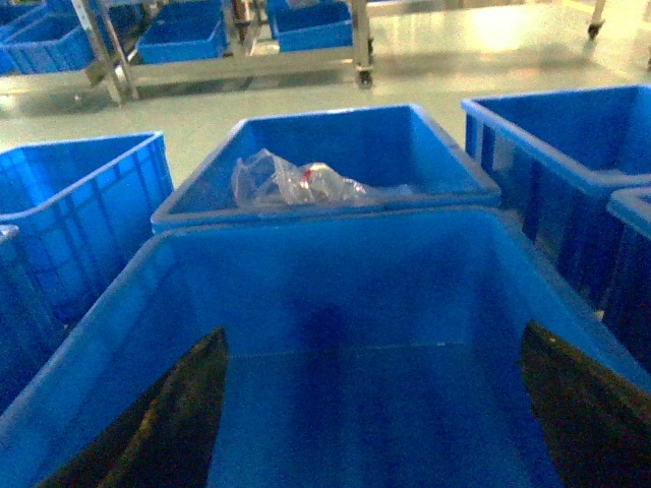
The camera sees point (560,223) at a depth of 46 centimetres.
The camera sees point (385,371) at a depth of 42 centimetres.
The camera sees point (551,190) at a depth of 47 centimetres.
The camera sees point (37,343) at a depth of 45 centimetres.
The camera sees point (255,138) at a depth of 81 centimetres.
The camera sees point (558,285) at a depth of 26 centimetres.
